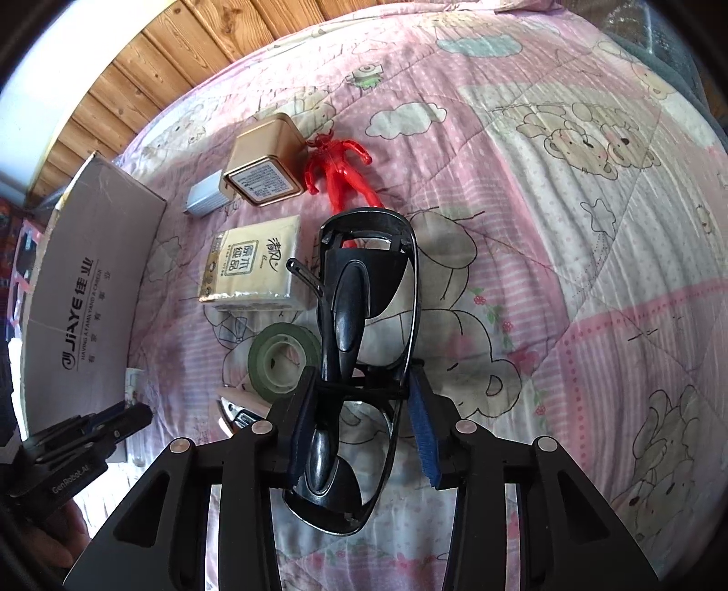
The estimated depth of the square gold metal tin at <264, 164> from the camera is 6.3 inches.
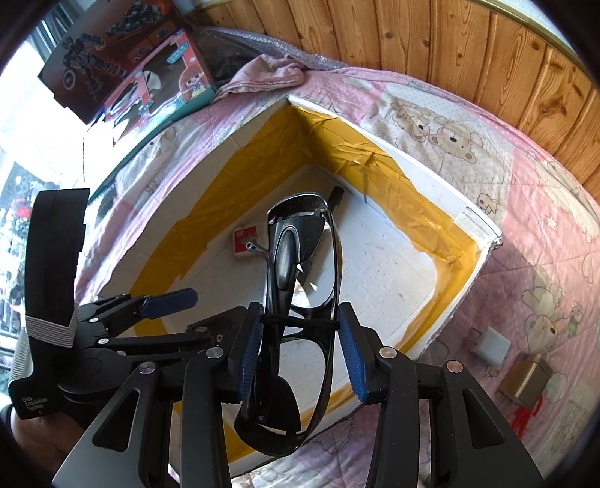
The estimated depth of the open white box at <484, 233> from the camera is 4.6 inches.
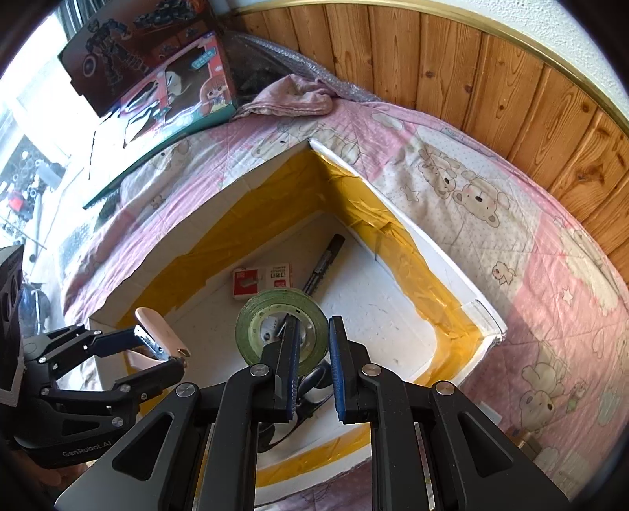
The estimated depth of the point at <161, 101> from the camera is 15.2 inches.
